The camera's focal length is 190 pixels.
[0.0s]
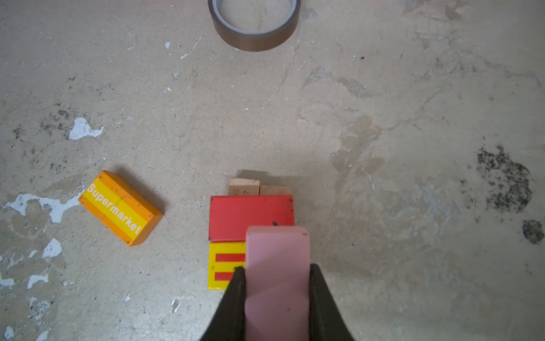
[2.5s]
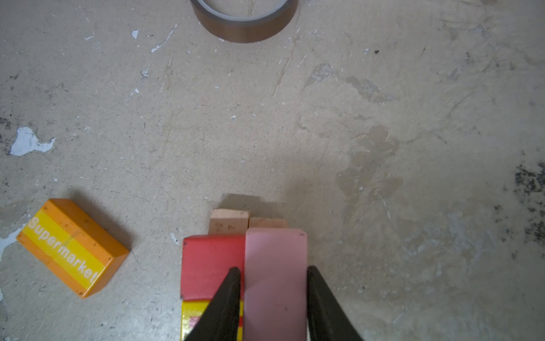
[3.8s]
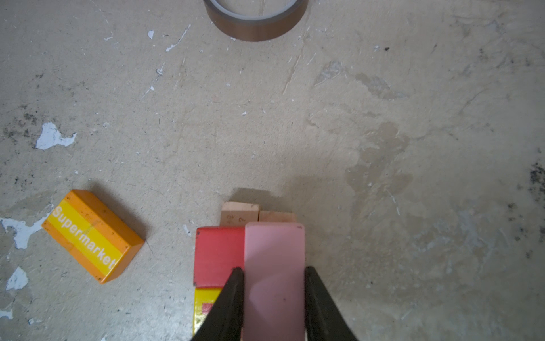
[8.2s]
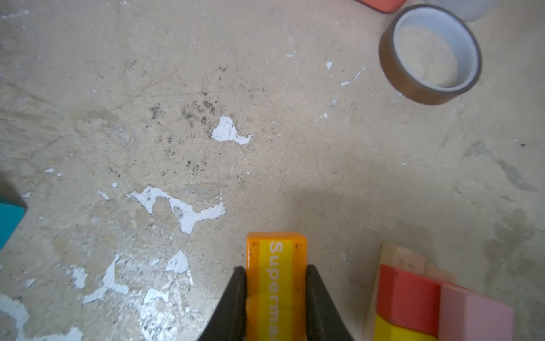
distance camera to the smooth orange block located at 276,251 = 9 cm.
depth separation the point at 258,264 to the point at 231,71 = 8 cm.
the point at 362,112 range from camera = 17 cm.
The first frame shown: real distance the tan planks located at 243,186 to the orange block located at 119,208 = 10 cm.
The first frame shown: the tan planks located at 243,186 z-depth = 15 cm.
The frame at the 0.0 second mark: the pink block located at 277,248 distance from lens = 9 cm.
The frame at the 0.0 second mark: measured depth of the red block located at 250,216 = 13 cm.
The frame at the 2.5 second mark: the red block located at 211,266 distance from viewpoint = 10 cm.
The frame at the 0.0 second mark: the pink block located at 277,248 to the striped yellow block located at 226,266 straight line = 6 cm.
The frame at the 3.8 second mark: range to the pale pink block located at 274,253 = 9 cm.
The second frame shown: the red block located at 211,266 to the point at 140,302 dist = 7 cm.
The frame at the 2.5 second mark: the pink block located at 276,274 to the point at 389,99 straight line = 15 cm.
